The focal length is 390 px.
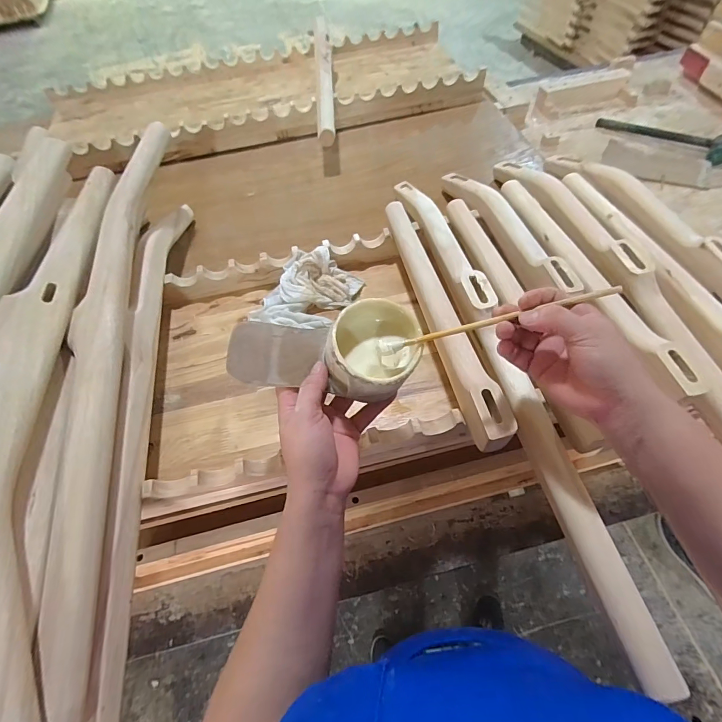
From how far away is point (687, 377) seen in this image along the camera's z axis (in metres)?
0.392

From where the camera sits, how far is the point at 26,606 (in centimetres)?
29.8

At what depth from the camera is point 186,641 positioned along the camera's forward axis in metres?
0.535

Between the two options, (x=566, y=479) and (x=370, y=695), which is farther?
(x=566, y=479)

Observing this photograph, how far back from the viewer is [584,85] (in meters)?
1.162

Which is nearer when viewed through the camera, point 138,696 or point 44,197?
point 44,197

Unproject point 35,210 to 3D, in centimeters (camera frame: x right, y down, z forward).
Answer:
(-43.7, -20.2, 52.0)

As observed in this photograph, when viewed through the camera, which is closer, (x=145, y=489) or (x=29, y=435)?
(x=29, y=435)

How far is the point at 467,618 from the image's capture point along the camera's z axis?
1.142 m

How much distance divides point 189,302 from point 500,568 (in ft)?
3.864

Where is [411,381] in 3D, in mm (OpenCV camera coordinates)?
(68, 28, 523)

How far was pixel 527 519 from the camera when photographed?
1.957ft

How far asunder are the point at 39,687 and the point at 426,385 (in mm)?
447

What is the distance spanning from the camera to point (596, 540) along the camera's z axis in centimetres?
34.1

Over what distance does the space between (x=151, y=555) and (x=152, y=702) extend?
919mm

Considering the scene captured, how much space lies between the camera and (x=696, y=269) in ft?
1.624

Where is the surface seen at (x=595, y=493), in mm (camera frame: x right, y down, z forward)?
(367, 208, 607)

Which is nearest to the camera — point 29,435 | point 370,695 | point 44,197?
point 370,695

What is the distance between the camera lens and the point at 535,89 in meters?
1.188

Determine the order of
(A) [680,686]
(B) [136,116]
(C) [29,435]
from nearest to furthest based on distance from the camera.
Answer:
(A) [680,686] → (C) [29,435] → (B) [136,116]

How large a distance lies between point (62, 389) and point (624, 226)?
29.33 inches

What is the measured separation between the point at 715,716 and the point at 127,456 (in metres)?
1.547

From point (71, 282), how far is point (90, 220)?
0.466ft
